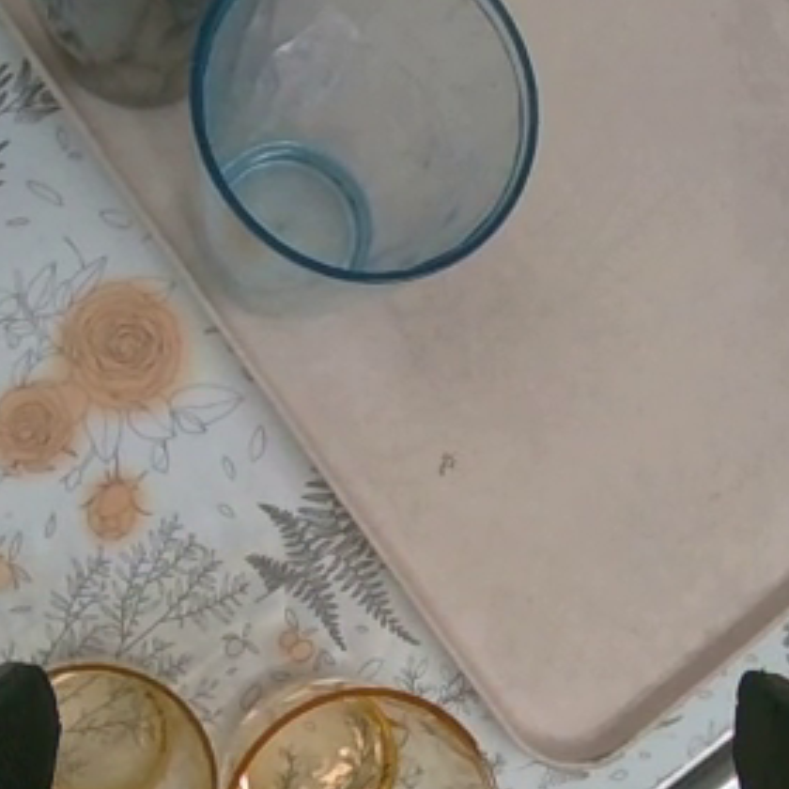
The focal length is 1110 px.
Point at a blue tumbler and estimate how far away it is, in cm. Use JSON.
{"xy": [359, 102], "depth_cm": 34.8}
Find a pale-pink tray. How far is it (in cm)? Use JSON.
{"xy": [703, 412], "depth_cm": 43.3}
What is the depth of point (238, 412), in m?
0.394
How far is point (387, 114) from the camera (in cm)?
35.1
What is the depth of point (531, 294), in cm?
41.4
